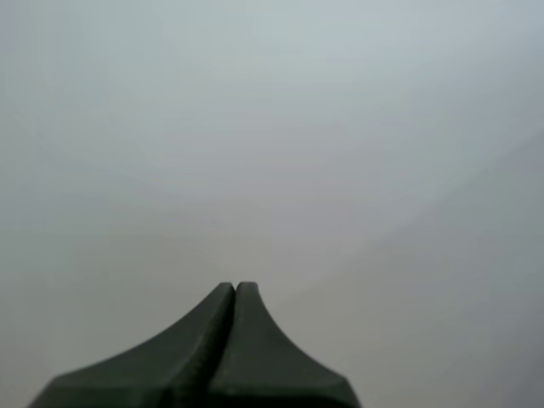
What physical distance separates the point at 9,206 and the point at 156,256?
0.501 ft

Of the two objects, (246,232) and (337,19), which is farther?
(246,232)

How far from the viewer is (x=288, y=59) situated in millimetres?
299

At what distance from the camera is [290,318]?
36.3cm

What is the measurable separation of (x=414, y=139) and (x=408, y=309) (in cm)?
18.6

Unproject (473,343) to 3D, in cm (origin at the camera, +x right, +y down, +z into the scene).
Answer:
(23.0, 15.8, 37.6)

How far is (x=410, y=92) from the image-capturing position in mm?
310

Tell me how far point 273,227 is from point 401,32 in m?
0.217

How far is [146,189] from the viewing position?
32.8cm

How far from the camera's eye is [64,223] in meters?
0.333

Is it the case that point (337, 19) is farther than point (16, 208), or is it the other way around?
point (16, 208)

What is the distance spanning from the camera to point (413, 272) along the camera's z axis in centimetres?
35.4

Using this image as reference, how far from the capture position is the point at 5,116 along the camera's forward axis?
306 millimetres

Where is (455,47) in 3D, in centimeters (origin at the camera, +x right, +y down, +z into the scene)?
(16.6, -14.7, 29.9)

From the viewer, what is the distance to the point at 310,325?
1.201 feet

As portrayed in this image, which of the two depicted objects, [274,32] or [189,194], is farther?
[189,194]

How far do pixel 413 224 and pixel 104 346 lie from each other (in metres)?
0.362

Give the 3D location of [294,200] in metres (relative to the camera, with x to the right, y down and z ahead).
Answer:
(0.021, -0.007, 0.335)

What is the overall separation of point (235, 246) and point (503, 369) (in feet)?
1.141

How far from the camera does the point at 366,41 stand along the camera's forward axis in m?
0.296
